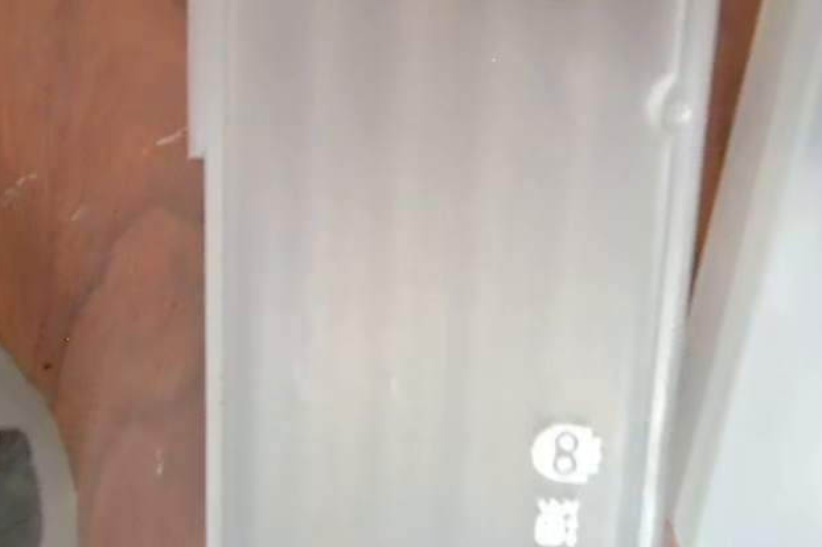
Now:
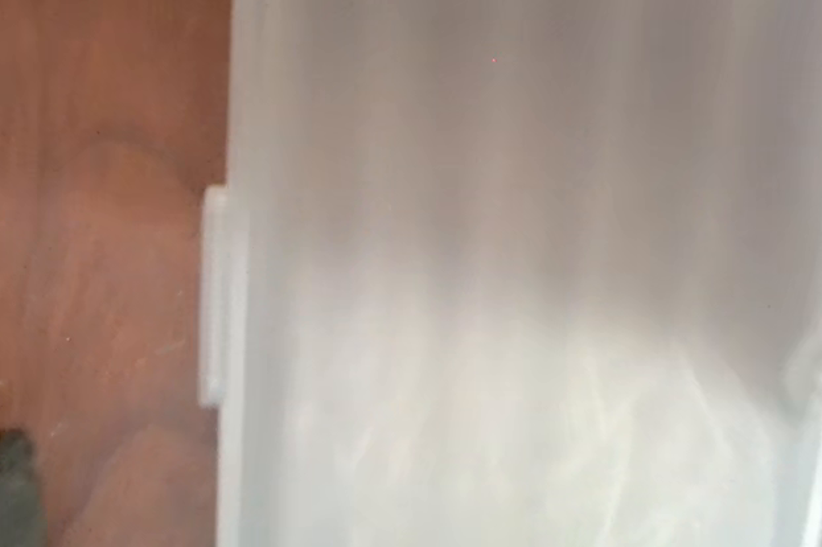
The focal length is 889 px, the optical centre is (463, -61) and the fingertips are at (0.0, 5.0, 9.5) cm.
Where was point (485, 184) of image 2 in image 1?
out of view
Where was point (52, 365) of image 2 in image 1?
[73, 158]
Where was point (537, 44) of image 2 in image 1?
out of view
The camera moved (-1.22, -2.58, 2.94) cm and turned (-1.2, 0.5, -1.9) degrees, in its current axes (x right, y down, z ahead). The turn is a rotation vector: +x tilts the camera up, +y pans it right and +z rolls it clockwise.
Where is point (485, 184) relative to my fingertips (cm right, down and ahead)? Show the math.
In image 1: out of view, so can't triangulate
Depth ≈ 11.4 cm
Right of the camera ≈ 0.3 cm
Down from the camera ≈ 2.9 cm
From the fingertips = (right, down, depth) - fingertips = (0.3, 2.9, 11.4) - (0.0, 5.0, 9.5) = (0.3, -2.1, 1.9) cm
Between the fingers? no
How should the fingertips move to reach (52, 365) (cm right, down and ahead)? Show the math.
In image 1: (73, 158)
Lens distortion: small
Without the rotation = (73, 158) rotated by (1.2, -0.5, 1.9) degrees = (59, 126)
Disparity in y = 126 - 365 = -239 px
Pixels from centre = 126 - (-61) = 187 px
Depth = (focal length × move down - pixels from centre × move ahead) / disparity = (889 × (-2.58) - 187 × 2.94) / (-239) = (-2293.62 - 549.78) / (-239) = -2843.4 / (-239) = 11.9 cm
Right of the camera ≈ -5.5 cm
Down from the camera ≈ 5.3 cm
From the fingertips = (right, down, depth) - fingertips = (-5.5, 5.3, 11.9) - (0.0, 5.0, 9.5) = (-5.5, 0.3, 2.4) cm
Between the fingers? no
